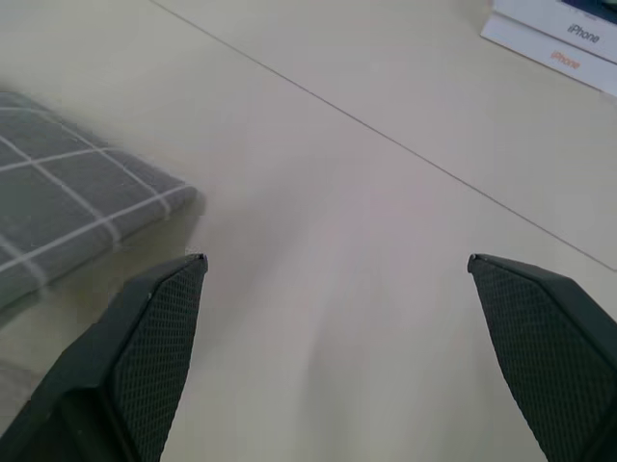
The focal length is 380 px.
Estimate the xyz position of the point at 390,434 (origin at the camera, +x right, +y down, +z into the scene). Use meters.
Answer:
(0.037, 0.088, 0.163)

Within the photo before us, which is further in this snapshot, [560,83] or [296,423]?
[560,83]

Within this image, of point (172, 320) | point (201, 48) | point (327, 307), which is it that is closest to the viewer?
point (172, 320)

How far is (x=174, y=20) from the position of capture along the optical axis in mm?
306

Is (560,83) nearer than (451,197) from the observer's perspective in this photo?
No

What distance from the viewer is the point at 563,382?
2.58 inches

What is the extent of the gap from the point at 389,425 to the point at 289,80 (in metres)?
0.242

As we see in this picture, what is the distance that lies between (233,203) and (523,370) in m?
0.167

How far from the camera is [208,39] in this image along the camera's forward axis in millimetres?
300

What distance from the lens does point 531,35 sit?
0.388 meters

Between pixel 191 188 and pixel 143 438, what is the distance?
0.163m

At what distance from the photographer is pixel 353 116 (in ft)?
0.920

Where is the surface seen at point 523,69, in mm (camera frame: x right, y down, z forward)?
(212, -157, 365)

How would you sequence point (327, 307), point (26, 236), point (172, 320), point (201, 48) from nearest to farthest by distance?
point (172, 320), point (26, 236), point (327, 307), point (201, 48)

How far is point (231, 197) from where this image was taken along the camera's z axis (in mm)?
216

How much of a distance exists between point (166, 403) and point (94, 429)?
17 millimetres

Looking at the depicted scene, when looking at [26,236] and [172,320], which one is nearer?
[172,320]

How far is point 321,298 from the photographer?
7.58 inches

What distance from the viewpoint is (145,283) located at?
7.5cm

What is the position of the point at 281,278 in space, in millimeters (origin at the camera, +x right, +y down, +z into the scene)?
(-11, 24, 195)

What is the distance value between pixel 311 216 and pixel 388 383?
9.8cm

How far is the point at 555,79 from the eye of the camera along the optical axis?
366mm

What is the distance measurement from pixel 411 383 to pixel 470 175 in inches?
6.26
